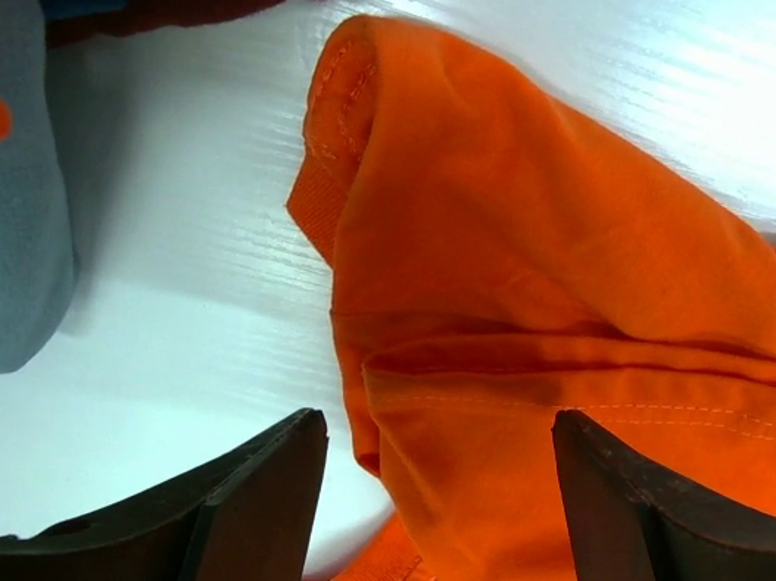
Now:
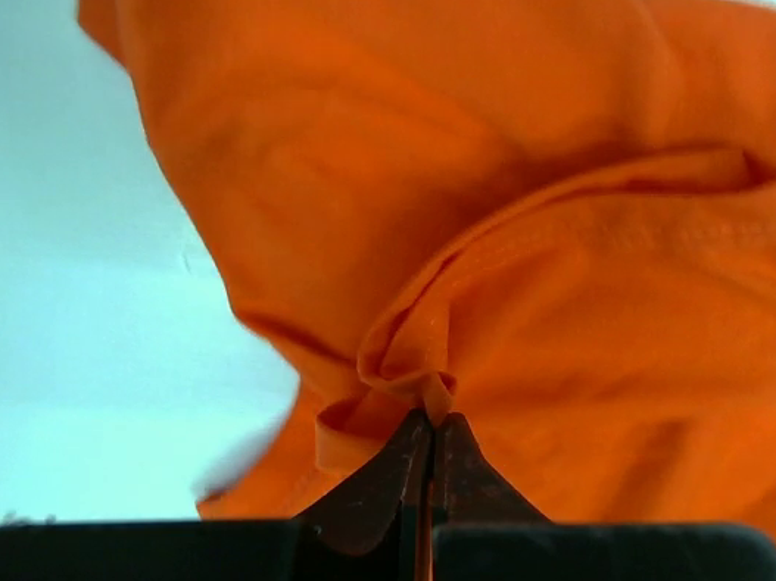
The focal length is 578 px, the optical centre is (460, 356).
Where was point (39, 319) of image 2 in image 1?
[174, 417]
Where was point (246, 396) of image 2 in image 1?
[341, 503]
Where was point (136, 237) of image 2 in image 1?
[276, 365]
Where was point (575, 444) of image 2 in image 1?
out of view
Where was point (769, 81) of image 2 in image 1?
out of view
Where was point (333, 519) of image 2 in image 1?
on the gripper
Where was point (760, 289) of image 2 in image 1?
out of view
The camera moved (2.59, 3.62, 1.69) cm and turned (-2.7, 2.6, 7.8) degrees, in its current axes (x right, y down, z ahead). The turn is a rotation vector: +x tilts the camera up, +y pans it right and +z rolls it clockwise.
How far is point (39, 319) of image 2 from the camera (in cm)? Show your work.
In image 1: (174, 417)
Lens distortion: small
Corrected for the turn = (174, 417) rotated by (2.7, -2.6, -7.8) degrees = (152, 431)
Parallax in x = 152 − 39 = 113 px
Pixels from centre = 152 − 460 = -308 px
Depth = (focal length × move right − pixels from centre × move ahead) / parallax = (578 × 2.59 − (-308) × 1.69) / 113 = (1497.02 − (-520.52)) / 113 = 2017.54 / 113 = 17.9 cm
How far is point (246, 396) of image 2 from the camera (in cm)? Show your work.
In image 1: (341, 503)
Lens distortion: small
Corrected for the turn = (341, 503) rotated by (2.7, -2.6, -7.8) degrees = (334, 492)
Parallax in y = 492 − 396 = 96 px
Pixels from centre = 492 − 356 = 136 px
Depth = (focal length × move down − pixels from centre × move ahead) / parallax = (578 × 3.62 − 136 × 1.69) / 96 = (2092.36 − 229.84) / 96 = 1862.52 / 96 = 19.4 cm
